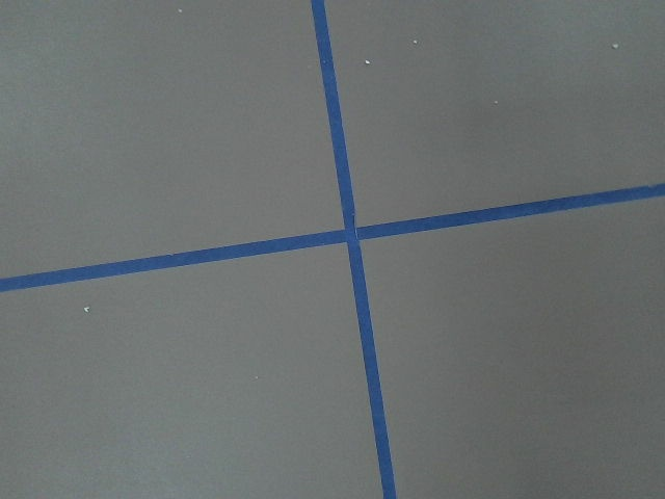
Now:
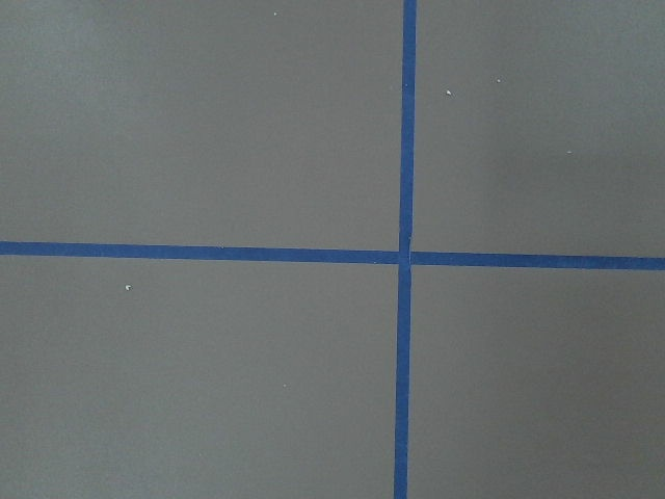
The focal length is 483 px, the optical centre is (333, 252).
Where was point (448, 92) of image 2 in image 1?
[366, 61]
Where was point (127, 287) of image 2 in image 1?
[86, 309]
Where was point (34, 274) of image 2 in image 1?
out of view
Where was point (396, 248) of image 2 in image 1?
[342, 227]
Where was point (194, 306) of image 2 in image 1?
[154, 316]
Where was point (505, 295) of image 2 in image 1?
[455, 254]
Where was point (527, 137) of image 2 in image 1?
[452, 95]
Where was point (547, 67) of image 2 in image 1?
[461, 20]
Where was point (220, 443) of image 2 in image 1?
[204, 442]
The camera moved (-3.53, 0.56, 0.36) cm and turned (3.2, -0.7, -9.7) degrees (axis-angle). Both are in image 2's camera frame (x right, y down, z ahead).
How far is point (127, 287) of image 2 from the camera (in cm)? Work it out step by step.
Match in image 1: (86, 309)
Lens distortion: small
With the camera's turn undone = (86, 309) rotated by (-3.2, 0.7, 9.7) degrees = (84, 294)
Parallax in x = 84 - 127 = -43 px
Pixels from centre = 84 - 333 = -249 px
Depth = (focal length · move right - pixels from centre · move ahead) / parallax = (483 · (-3.53) - (-249) · 0.36) / (-43) = (-1704.99 - (-89.64)) / (-43) = -1615.35 / (-43) = 37.6 cm
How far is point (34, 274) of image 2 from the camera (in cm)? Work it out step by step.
Match in image 1: out of view, so can't triangulate
Depth ≈ 36.8 cm
